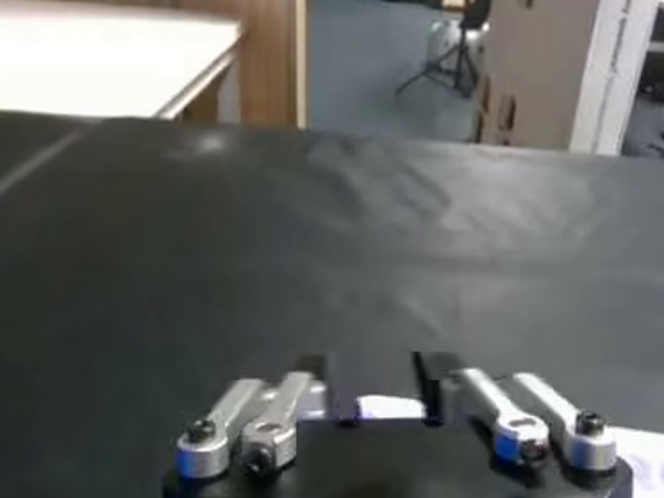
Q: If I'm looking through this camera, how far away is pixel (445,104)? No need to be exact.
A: about 11 feet
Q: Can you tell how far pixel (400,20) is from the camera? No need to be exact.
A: about 17 feet
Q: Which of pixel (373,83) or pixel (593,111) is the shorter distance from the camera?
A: pixel (593,111)
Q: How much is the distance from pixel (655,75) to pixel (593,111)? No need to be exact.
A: about 10 feet
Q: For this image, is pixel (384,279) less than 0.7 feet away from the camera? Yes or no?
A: no
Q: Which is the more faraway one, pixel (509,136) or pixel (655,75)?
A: pixel (655,75)
